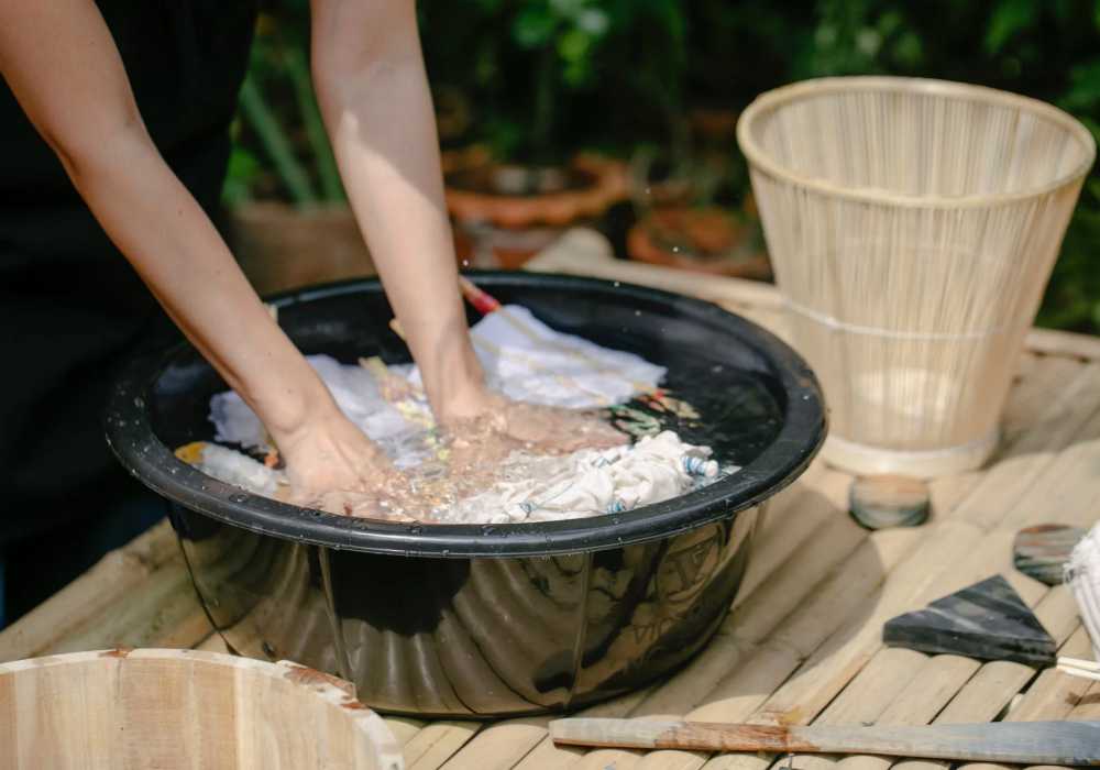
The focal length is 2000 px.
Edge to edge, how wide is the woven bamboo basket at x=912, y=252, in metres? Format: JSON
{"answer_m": 0.24}

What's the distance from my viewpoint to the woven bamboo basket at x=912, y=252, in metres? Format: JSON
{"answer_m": 1.59}

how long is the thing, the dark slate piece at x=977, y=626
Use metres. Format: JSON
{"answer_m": 0.12}

